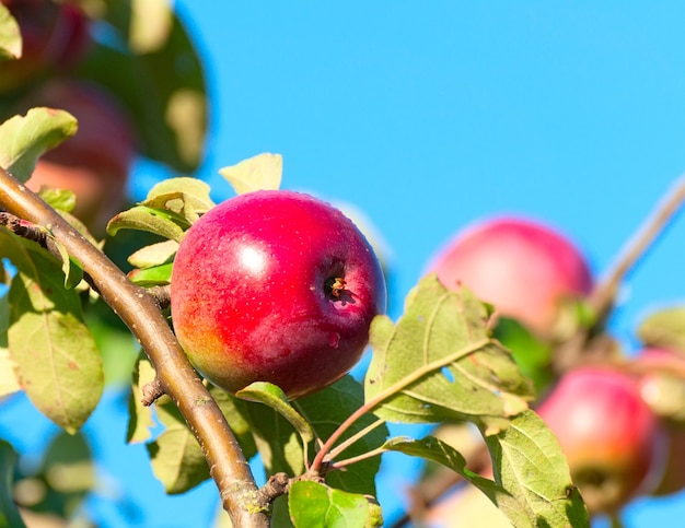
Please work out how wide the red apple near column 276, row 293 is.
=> 7.1 cm
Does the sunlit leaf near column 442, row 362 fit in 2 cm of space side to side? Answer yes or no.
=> No
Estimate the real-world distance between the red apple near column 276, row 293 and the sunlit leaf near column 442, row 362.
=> 6.1 cm
